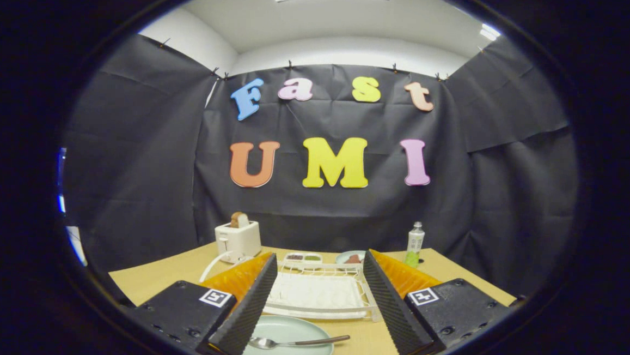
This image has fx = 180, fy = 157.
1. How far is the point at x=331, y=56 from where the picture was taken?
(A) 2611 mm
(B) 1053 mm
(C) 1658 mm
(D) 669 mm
(B)
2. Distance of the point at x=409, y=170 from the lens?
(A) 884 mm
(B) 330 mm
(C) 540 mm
(A)
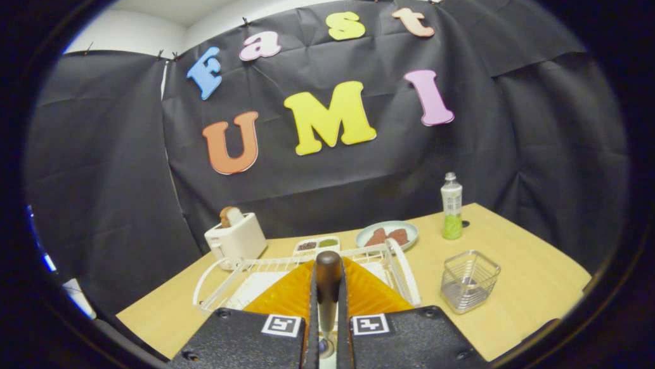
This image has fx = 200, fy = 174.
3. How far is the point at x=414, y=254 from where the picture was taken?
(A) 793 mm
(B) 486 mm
(B)
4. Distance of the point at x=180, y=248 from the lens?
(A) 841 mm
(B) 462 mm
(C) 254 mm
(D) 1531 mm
(A)
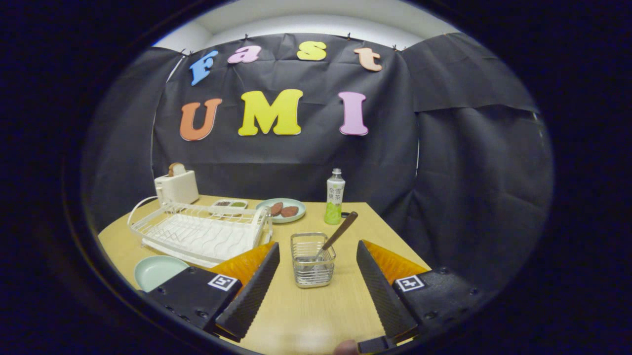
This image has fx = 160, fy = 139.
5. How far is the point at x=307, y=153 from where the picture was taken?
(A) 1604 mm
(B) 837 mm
(B)
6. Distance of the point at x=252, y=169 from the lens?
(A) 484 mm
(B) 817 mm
(B)
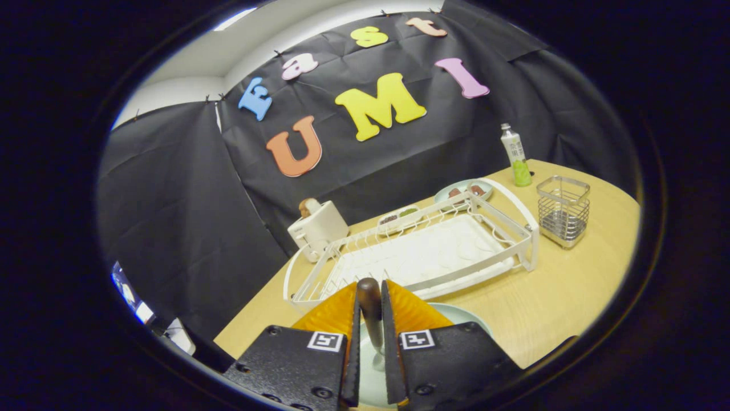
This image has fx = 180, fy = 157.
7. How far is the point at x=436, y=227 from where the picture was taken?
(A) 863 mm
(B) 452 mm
(B)
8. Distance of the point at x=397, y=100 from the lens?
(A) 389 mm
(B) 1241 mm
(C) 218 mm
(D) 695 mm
(D)
